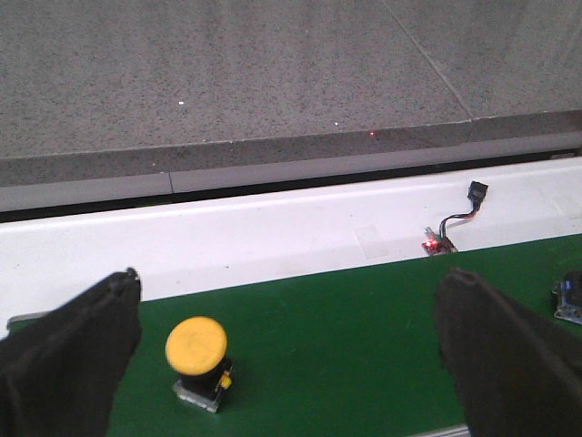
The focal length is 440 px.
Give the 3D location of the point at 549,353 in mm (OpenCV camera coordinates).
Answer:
(40, 24, 69)

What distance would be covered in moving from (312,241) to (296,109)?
0.533 ft

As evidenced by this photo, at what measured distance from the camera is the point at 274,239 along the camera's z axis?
52.2 centimetres

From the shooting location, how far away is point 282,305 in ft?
1.28

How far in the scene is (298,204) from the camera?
565mm

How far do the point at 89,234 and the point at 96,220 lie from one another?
0.070ft

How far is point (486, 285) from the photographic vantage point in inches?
3.52

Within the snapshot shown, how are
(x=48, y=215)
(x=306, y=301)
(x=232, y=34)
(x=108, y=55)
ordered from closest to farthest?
1. (x=306, y=301)
2. (x=48, y=215)
3. (x=108, y=55)
4. (x=232, y=34)

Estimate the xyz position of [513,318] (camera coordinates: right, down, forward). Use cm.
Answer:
(3.9, 2.1, 7.8)

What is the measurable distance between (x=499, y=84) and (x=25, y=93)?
1.987ft

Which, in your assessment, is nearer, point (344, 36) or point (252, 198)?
point (252, 198)

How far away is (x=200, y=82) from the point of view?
22.73 inches

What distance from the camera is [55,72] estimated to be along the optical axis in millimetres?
572

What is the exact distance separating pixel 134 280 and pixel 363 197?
49.6 cm

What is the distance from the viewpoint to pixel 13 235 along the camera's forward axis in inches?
20.02

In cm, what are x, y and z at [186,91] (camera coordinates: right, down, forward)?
(-13.2, -13.4, 56.3)

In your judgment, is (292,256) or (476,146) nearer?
(292,256)

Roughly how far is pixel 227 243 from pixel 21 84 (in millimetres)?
323

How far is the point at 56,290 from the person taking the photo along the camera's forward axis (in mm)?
463

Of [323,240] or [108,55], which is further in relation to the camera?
[108,55]

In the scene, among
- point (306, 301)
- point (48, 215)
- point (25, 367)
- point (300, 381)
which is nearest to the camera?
point (25, 367)

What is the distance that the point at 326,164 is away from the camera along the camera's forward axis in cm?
57.6

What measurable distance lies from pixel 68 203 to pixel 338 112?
34.3 centimetres
